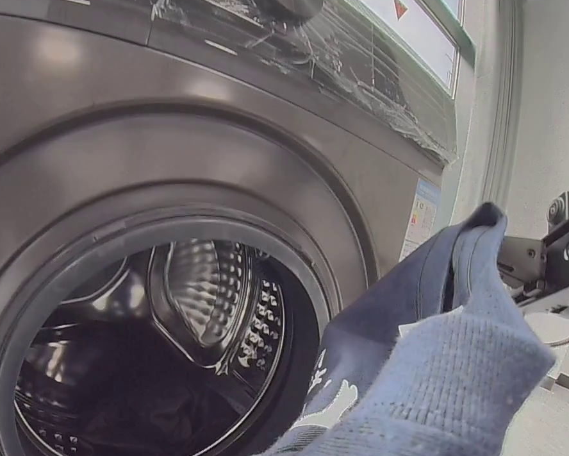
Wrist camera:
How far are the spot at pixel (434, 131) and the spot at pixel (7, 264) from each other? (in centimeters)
about 41.2 cm
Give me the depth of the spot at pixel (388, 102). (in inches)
about 12.1 in
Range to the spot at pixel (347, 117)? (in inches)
about 11.3 in
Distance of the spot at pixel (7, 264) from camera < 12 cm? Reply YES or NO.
NO
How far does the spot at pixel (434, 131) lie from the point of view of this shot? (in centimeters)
about 36.6 cm
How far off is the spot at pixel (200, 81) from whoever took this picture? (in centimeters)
about 20.7 cm
